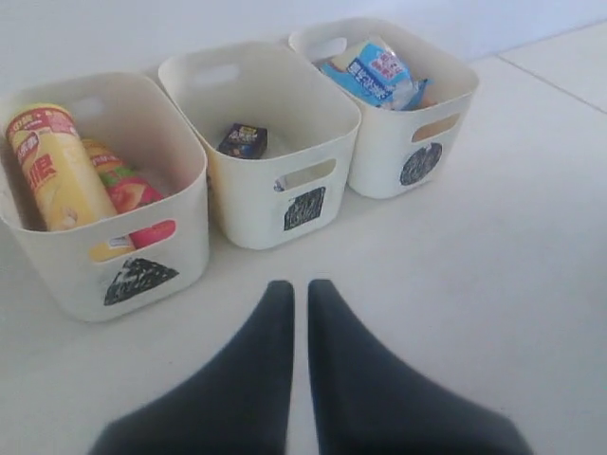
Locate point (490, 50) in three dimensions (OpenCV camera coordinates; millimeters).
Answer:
(385, -318, 960)

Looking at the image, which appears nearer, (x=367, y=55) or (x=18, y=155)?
(x=18, y=155)

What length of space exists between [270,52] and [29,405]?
0.49 m

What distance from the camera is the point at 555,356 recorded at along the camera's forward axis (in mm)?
465

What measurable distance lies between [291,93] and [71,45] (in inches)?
10.73

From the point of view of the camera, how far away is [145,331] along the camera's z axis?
1.558 ft

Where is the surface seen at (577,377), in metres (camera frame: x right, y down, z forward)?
(0.262, 0.163, 0.450)

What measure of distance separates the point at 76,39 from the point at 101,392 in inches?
14.77

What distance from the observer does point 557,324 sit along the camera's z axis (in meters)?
0.49

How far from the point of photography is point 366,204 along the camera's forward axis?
0.62m

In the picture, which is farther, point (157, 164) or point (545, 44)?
point (545, 44)

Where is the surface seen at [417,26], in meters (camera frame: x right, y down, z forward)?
(0.198, -0.310, 0.806)

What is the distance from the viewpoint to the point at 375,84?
2.030 feet

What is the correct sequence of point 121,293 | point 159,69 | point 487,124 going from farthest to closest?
1. point 487,124
2. point 159,69
3. point 121,293

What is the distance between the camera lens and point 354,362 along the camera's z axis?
0.08m

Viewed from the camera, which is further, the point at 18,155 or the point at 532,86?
the point at 532,86

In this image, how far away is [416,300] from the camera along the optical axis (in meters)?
0.51

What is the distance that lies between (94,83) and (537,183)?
0.60m

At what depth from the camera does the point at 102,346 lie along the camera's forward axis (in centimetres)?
46.2

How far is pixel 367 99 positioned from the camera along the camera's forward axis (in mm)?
620

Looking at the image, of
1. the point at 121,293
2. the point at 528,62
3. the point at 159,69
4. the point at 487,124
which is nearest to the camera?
the point at 121,293

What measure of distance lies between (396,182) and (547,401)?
11.48 inches

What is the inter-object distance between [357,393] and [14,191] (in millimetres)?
515
